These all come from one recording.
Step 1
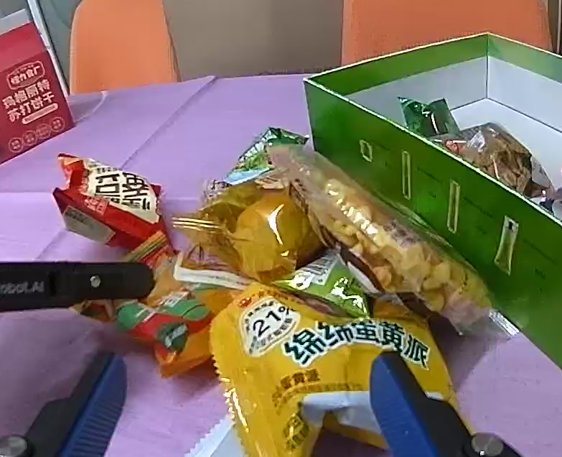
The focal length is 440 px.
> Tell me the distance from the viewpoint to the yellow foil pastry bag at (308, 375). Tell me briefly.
Around 4.8in.
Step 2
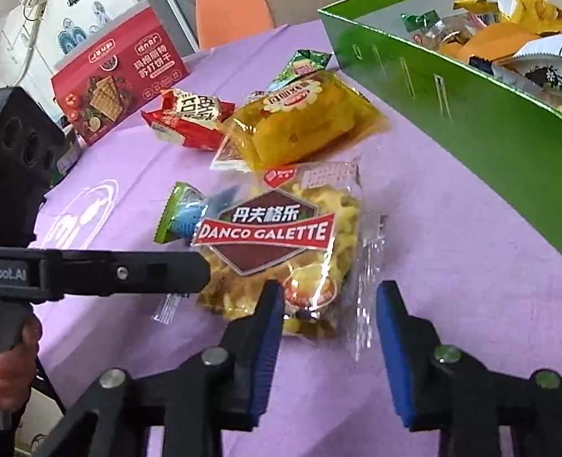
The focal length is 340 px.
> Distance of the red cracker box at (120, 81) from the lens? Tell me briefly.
20.1in from the camera.
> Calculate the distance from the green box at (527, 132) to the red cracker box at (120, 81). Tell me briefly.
Approximately 23.4in.
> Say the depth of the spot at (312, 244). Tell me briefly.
The depth is 5.8in.
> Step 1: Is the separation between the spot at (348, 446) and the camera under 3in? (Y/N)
N.
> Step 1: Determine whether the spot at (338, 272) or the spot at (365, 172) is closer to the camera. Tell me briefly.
the spot at (338, 272)
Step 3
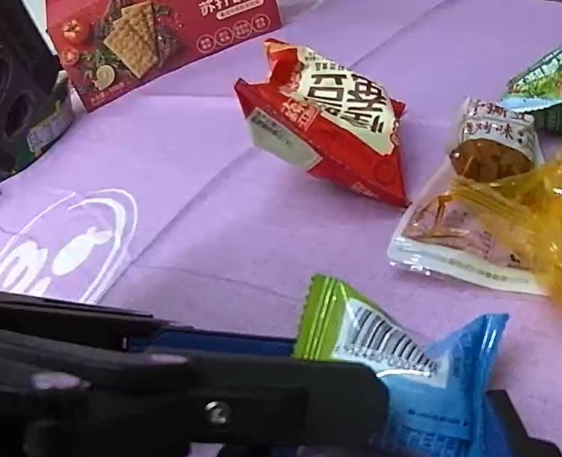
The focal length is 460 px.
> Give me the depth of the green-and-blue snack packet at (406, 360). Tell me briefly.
Looks like 4.4in.
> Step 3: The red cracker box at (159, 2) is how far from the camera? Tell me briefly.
Around 16.4in.
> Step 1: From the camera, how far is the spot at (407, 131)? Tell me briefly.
Looks like 8.5in.
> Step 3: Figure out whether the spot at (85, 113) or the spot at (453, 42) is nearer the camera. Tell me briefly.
Looks like the spot at (453, 42).
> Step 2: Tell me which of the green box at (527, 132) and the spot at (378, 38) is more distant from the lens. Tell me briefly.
That's the spot at (378, 38).
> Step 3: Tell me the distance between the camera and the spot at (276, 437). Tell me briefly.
About 3.3in.
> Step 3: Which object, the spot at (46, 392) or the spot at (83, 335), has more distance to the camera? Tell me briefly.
It would be the spot at (83, 335).
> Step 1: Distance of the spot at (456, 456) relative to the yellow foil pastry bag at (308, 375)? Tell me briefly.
~2.2in
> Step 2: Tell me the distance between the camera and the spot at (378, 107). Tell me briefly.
9.7in.
